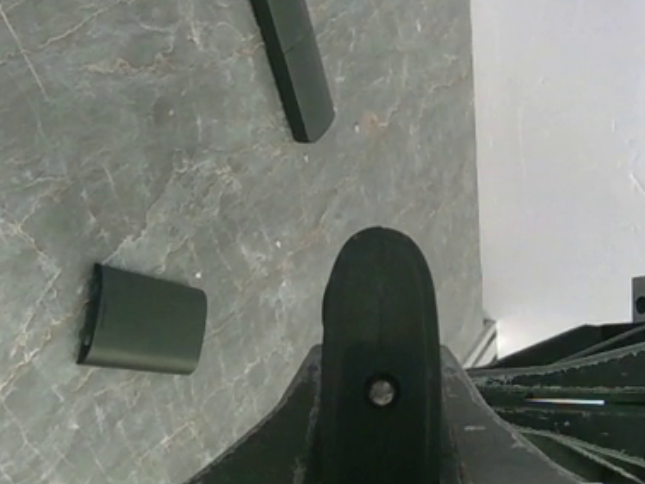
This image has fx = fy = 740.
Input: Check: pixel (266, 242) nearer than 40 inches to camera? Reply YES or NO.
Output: YES
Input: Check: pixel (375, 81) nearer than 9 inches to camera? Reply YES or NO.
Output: NO
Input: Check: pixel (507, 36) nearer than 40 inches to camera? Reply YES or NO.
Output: YES
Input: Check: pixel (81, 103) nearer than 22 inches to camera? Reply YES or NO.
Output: YES
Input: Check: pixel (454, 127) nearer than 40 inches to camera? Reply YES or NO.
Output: YES
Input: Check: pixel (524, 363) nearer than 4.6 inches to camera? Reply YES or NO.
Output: NO
